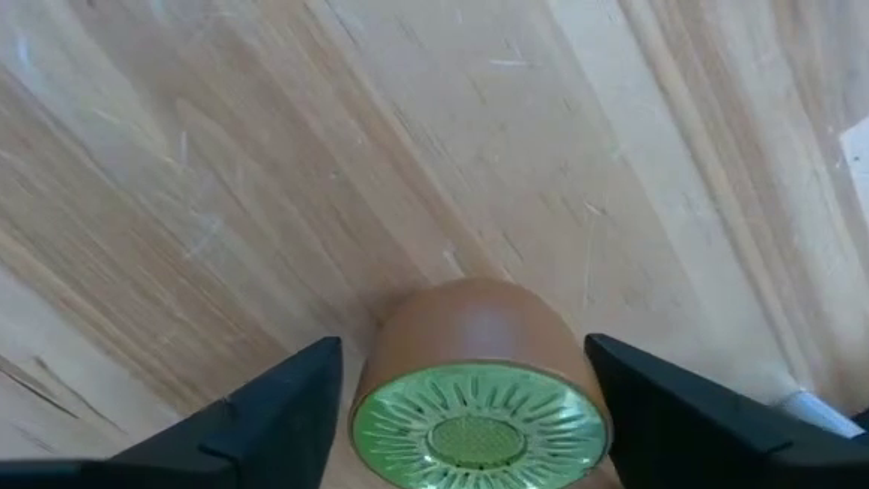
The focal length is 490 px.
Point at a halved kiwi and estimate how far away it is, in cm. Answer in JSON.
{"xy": [480, 432], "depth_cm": 9.0}
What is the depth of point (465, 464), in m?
0.10
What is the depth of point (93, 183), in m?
0.10
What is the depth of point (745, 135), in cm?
11.0
